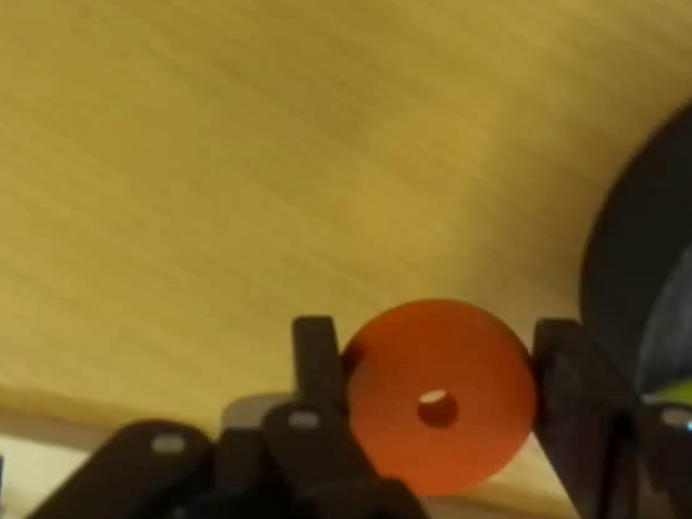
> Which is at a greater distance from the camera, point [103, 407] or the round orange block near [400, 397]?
Point [103, 407]
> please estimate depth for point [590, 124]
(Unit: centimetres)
21.4 centimetres
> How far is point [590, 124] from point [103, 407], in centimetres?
14.5 centimetres
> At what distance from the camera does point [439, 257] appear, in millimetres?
228 millimetres
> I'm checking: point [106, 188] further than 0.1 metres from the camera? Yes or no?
Yes
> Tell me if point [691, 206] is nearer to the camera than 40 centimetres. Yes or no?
Yes
